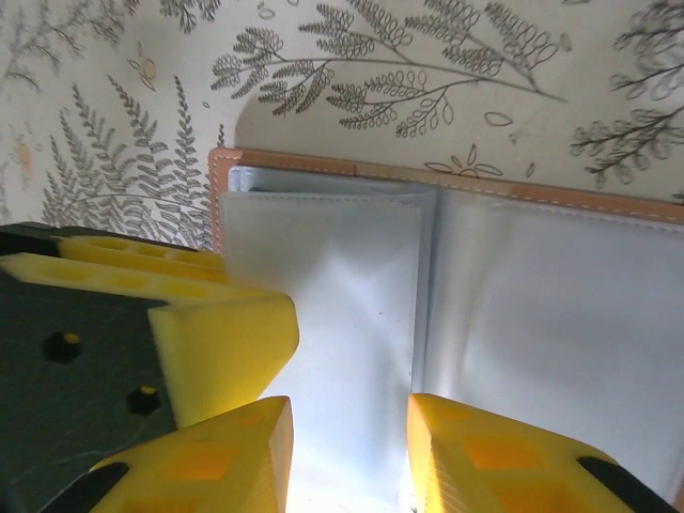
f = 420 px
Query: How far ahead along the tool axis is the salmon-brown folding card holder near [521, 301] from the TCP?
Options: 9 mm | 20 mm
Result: 20 mm
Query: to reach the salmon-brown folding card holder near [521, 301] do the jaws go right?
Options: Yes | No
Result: Yes
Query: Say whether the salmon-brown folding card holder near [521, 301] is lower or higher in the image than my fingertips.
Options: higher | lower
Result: higher
